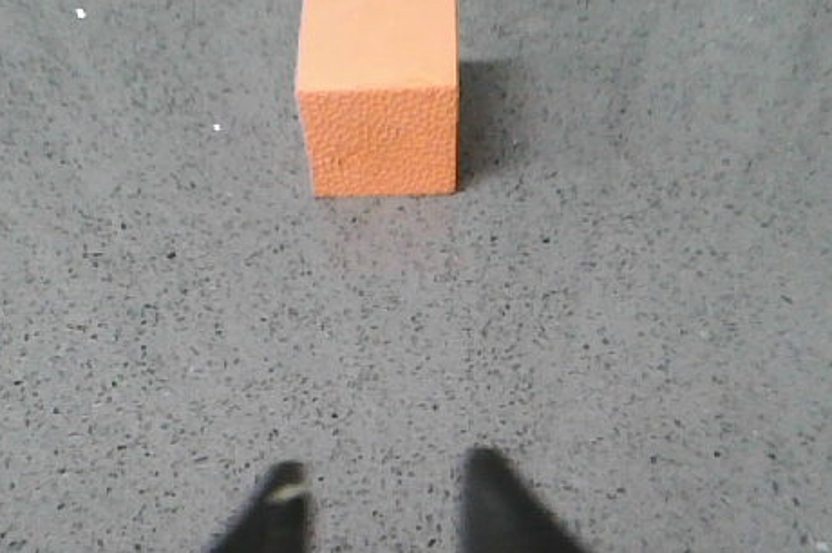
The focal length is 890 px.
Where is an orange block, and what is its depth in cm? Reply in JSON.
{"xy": [377, 91], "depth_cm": 32.0}
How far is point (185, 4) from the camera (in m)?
0.442
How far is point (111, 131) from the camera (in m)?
0.394
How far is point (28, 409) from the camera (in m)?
0.317
